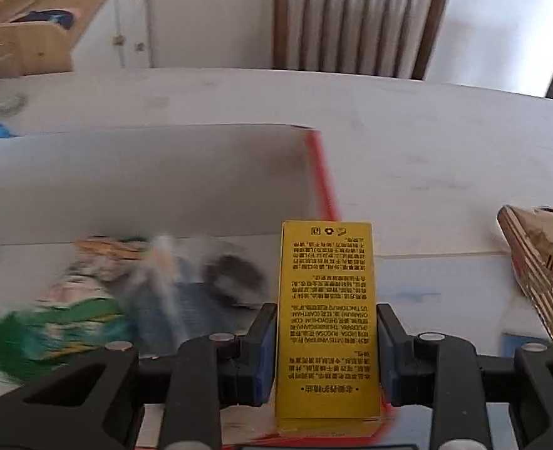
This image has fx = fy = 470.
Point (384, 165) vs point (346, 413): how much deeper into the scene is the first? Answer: 35.1 cm
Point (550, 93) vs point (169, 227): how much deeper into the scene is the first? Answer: 185.9 cm
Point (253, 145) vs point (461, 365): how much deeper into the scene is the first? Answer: 24.4 cm
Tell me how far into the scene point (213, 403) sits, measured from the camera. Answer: 7.7 cm
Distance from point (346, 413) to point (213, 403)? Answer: 5.7 cm
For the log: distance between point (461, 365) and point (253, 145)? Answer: 26.4 cm
